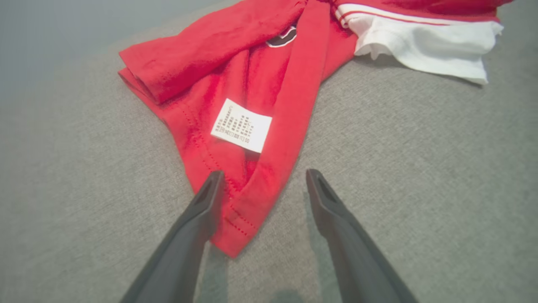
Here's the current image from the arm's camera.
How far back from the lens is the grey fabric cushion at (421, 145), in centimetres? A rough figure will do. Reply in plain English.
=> Measured from the camera, the grey fabric cushion at (421, 145) is 13cm away.
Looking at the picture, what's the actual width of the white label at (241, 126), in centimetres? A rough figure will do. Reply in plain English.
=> To grasp the white label at (241, 126), the gripper must open about 3cm.
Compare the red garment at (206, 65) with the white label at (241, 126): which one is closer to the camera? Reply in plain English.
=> Between the white label at (241, 126) and the red garment at (206, 65), the nearer to the camera turns out to be the white label.
